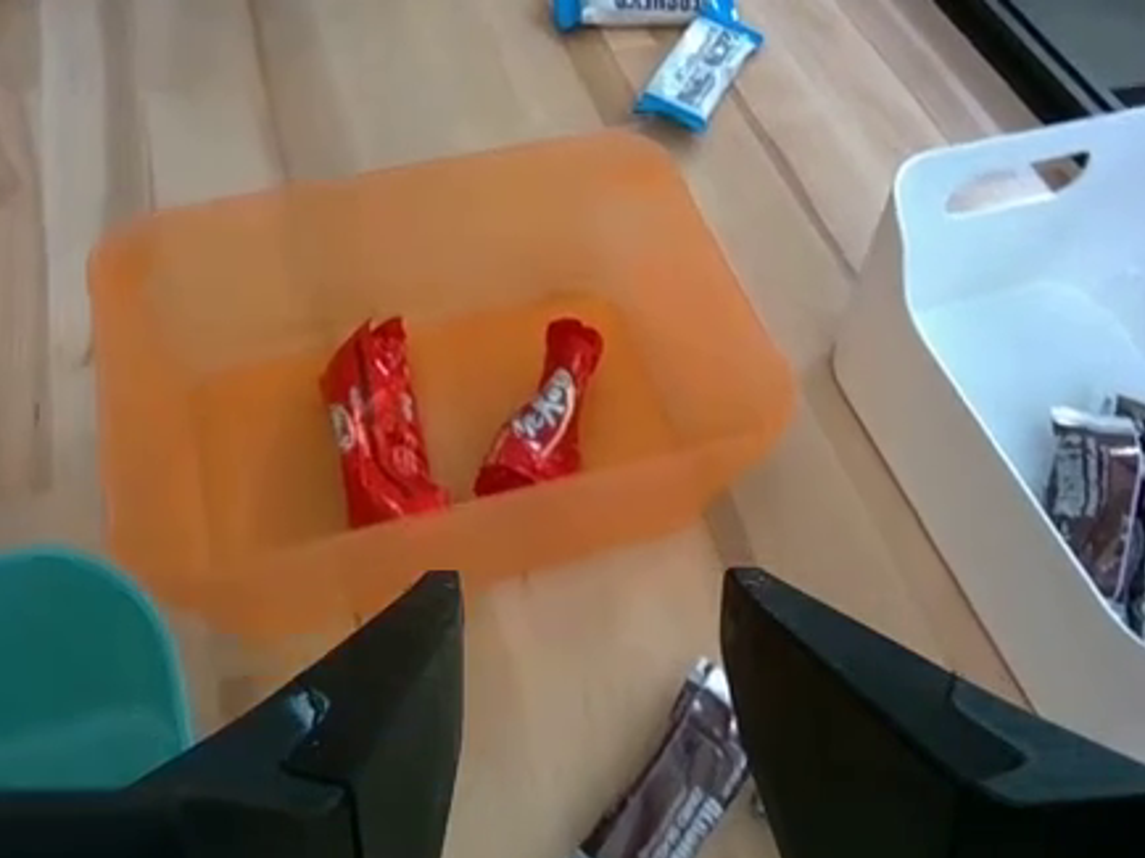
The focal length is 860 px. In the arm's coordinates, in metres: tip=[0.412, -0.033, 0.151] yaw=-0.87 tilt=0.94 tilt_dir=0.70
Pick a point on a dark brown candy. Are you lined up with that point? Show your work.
Dark brown candy: at (658, 803)
Spot straight below the gripper: (569, 836)
Gap right in the picture ≈ 0.024 m
Gap up in the picture ≈ 0.007 m
Picture right, in the arm's axes = (cos(yaw), sin(yaw)) = (cos(-0.87), sin(-0.87)) = (0.645, -0.764)
Picture up, in the arm's axes = (-sin(yaw), cos(yaw)) = (0.764, 0.645)
Move = gap right · picture right + gap up · picture up = 0.024 · (0.645, -0.764) + 0.007 · (0.764, 0.645) = (0.021, -0.014) m
Goal = tip + move = (0.412, -0.033) + (0.021, -0.014) = (0.433, -0.047) m
Length of the move = √(0.021² + (-0.014)²) = 0.025 m
Lined up (within 0.02 m)? 0.025 ≥ 0.02, so no
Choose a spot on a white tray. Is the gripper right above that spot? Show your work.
White tray: at (961, 294)
Spot straight below the gripper: (569, 836)
Gap right in the picture ≈ 0.157 m
Gap up in the picture ≈ 0.197 m
Picture right, in the arm's axes = (cos(yaw), sin(yaw)) = (cos(-0.87), sin(-0.87)) = (0.645, -0.764)
Picture up, in the arm's axes = (-sin(yaw), cos(yaw)) = (0.764, 0.645)
Move = gap right · picture right + gap up · picture up = 0.157 · (0.645, -0.764) + 0.197 · (0.764, 0.645) = (0.252, 0.007) m
Goal = tip + move = (0.412, -0.033) + (0.252, 0.007) = (0.664, -0.026) m
Length of the move = √(0.252² + 0.007²) = 0.252 m
Lined up (within 0.02 m)? 0.252 ≥ 0.02, so no
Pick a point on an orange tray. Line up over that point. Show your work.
Orange tray: at (172, 265)
Spot straight below the gripper: (569, 836)
Gap right in the picture ≈ -0.125 m
Gap up in the picture ≈ 0.156 m
Picture right, in the arm's axes = (cos(yaw), sin(yaw)) = (cos(-0.87), sin(-0.87)) = (0.645, -0.764)
Picture up, in the arm's axes = (-sin(yaw), cos(yaw)) = (0.764, 0.645)
Move = gap right · picture right + gap up · picture up = -0.125 · (0.645, -0.764) + 0.156 · (0.764, 0.645) = (0.039, 0.196) m
Goal = tip + move = (0.412, -0.033) + (0.039, 0.196) = (0.451, 0.163) m
Length of the move = √(0.039² + 0.196²) = 0.200 m
Lined up before moving (within 0.02 m)? 0.200 ≥ 0.02, so no
